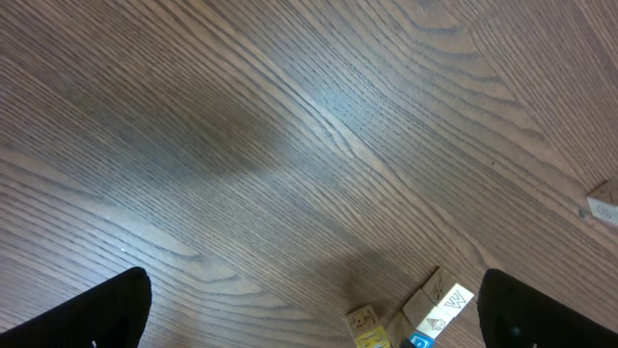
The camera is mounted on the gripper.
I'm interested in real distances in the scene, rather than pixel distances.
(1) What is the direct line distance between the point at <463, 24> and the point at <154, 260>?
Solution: Going straight from the point at <463, 24> to the point at <154, 260> covers 32.4 centimeters.
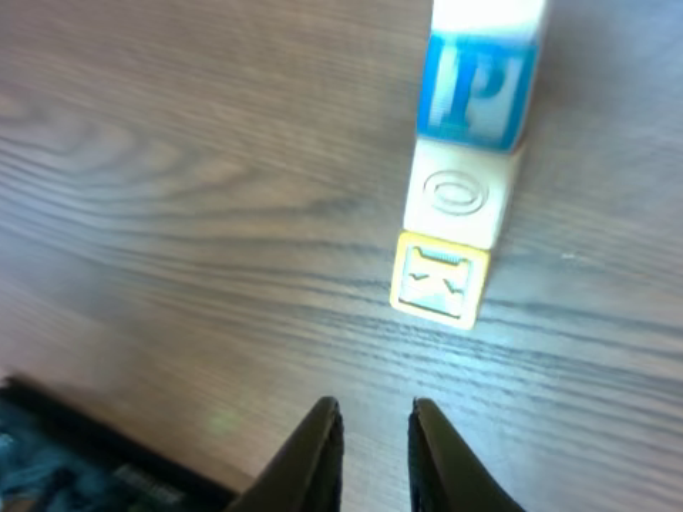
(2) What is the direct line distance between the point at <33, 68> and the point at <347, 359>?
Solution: Going straight from the point at <33, 68> to the point at <347, 359> covers 21.3 centimeters.
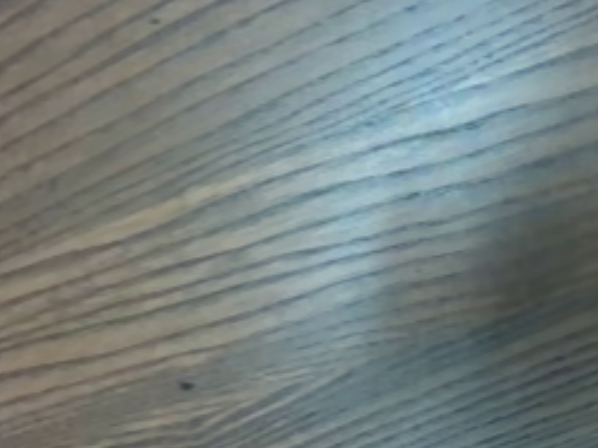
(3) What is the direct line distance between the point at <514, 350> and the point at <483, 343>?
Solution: Going straight from the point at <514, 350> to the point at <483, 343> covers 1.0 centimeters.
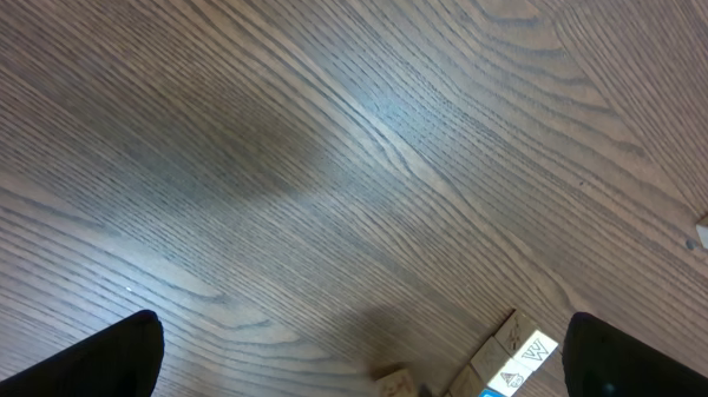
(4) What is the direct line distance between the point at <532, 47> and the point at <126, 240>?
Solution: Going straight from the point at <532, 47> to the point at <126, 240> covers 29.9 centimeters.
